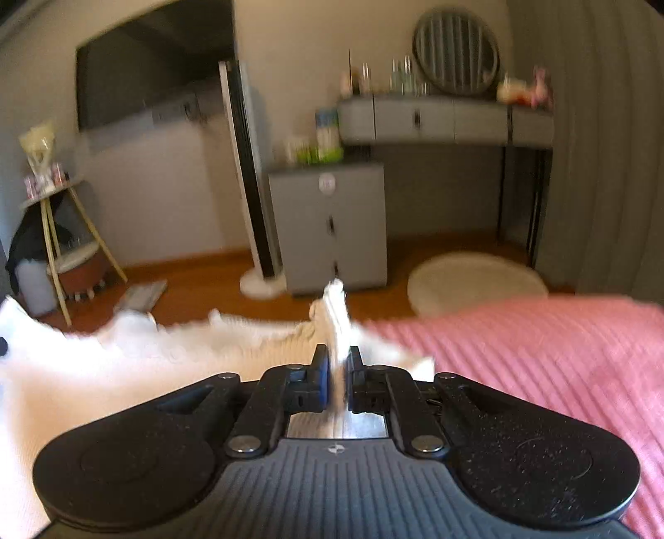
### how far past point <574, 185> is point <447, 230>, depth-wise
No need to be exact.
Point <447, 230> is 0.68 m farther back.

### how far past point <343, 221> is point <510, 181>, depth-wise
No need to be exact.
Point <510, 181> is 0.27 m farther back.

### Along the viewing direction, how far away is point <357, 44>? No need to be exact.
The depth is 1.05 m.

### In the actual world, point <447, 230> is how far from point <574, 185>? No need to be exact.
Around 0.75 m.

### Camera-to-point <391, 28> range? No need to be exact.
It's roughly 1.00 m from the lens.

